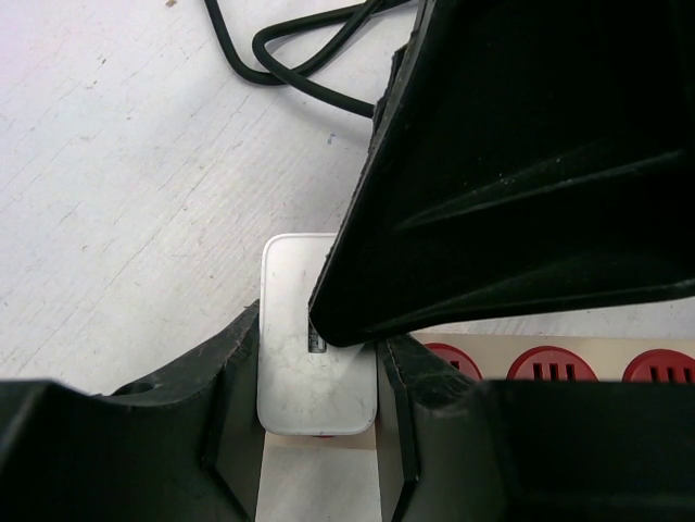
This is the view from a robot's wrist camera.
In the OpenGL convention, where the camera looks down the negative z axis, which object has the more negative z value, the power strip located at (548, 364) or the white plug located at (315, 364)?
the power strip
If you number the objects in this photo along a horizontal line so that the power strip located at (548, 364) gets a smaller number than the white plug located at (315, 364), do you start counting from the right or left?
right
Seen from the wrist camera, should the robot steer its gripper left or right to approach the power strip located at (548, 364)?
right
